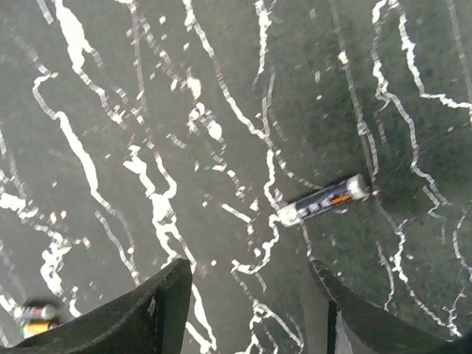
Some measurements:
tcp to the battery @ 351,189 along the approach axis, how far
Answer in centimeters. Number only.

4.3

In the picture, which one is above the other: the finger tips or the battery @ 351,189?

the battery @ 351,189

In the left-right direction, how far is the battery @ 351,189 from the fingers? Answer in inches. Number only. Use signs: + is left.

-1.8

